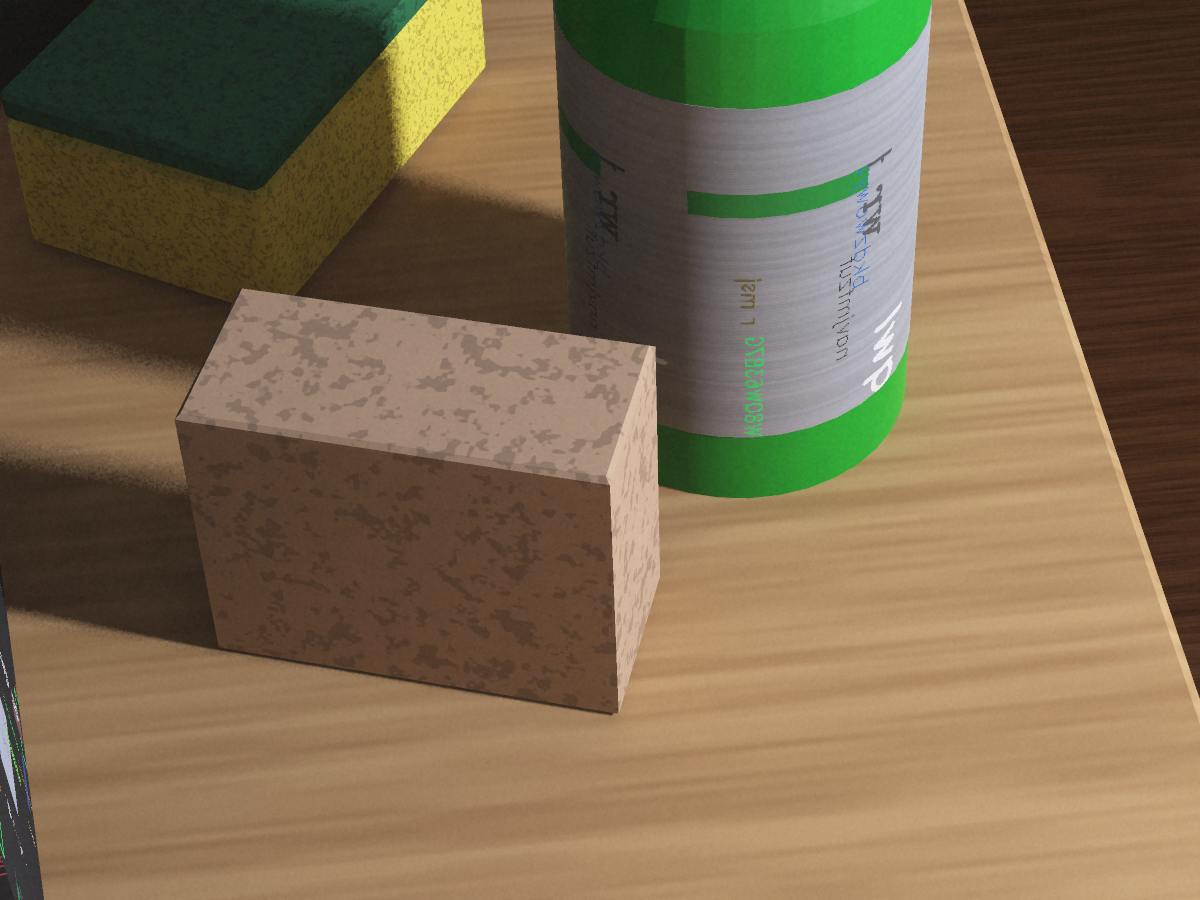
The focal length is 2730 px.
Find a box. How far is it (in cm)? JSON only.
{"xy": [426, 496], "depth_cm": 41.7}
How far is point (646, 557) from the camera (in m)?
0.447
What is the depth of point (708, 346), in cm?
45.3
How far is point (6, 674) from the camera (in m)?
0.435
